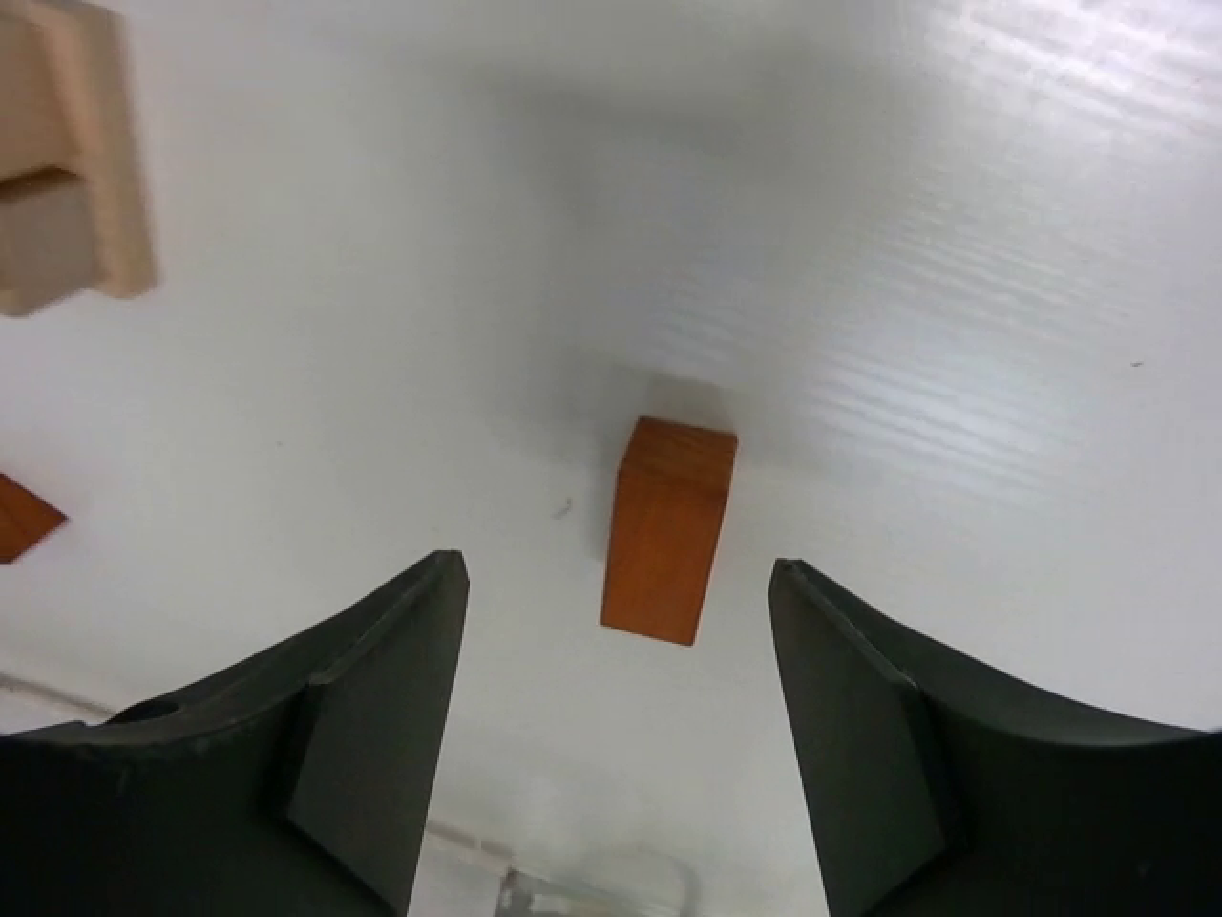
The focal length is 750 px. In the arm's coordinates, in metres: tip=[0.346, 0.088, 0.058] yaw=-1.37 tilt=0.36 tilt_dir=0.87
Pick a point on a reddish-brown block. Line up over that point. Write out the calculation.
Reddish-brown block: at (676, 469)
Where the gripper would land: (675, 394)
Offset right in the picture: about 0.005 m
Offset up in the picture: about -0.010 m
Picture right, in the arm's axes = (cos(yaw), sin(yaw)) = (cos(-1.37), sin(-1.37)) = (0.199, -0.980)
Picture up, in the arm's axes = (-sin(yaw), cos(yaw)) = (0.980, 0.199)
Move = offset right * picture right + offset up * picture up = 0.005 * (0.199, -0.980) + (-0.010) * (0.980, 0.199) = (-0.009, -0.007) m
New position = tip + move = (0.346, 0.088) + (-0.009, -0.007) = (0.337, 0.081) m
Length of the move = sqrt((-0.009)^2 + (-0.007)^2) = 0.011 m
Lined up to begin with (within 0.02 m)? 0.011 < 0.02, so yes
